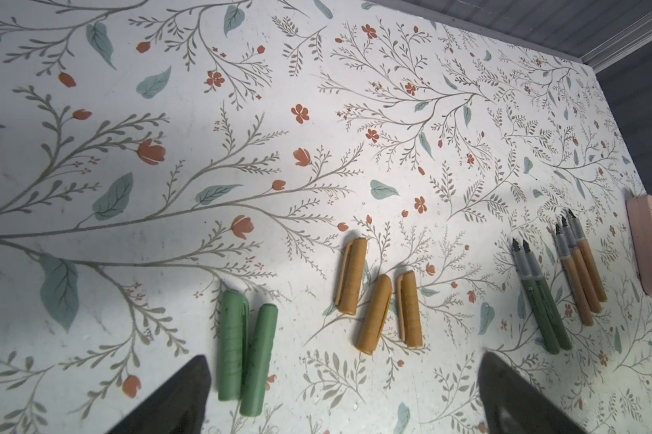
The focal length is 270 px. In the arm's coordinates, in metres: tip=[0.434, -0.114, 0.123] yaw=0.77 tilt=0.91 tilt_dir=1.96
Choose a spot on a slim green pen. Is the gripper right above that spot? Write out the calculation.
Slim green pen: at (260, 352)
Spot straight below the gripper: (276, 344)
Offset right in the picture ≈ -0.013 m
Offset up in the picture ≈ -0.002 m
Picture right, in the arm's axes = (cos(yaw), sin(yaw)) = (cos(0.77), sin(0.77)) = (0.718, 0.696)
Picture up, in the arm's axes = (-sin(yaw), cos(yaw)) = (-0.696, 0.718)
Move = offset right × picture right + offset up × picture up = -0.013 × (0.718, 0.696) + (-0.002) × (-0.696, 0.718) = (-0.008, -0.010) m
Goal = tip + move = (0.434, -0.114) + (-0.008, -0.010) = (0.426, -0.124) m
Distance to move = √((-0.008)² + (-0.010)²) = 0.013 m
Lined up (within 0.02 m)? 0.013 < 0.02, so yes
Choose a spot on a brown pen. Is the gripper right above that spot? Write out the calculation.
Brown pen: at (582, 242)
Spot straight below the gripper: (276, 344)
Offset right in the picture ≈ 0.406 m
Offset up in the picture ≈ 0.105 m
Picture right, in the arm's axes = (cos(yaw), sin(yaw)) = (cos(0.77), sin(0.77)) = (0.718, 0.696)
Picture up, in the arm's axes = (-sin(yaw), cos(yaw)) = (-0.696, 0.718)
Move = offset right × picture right + offset up × picture up = 0.406 × (0.718, 0.696) + 0.105 × (-0.696, 0.718) = (0.218, 0.358) m
Goal = tip + move = (0.434, -0.114) + (0.218, 0.358) = (0.652, 0.244) m
Distance to move = √(0.218² + 0.358²) = 0.419 m
Lined up (within 0.02 m)? 0.419 ≥ 0.02, so no
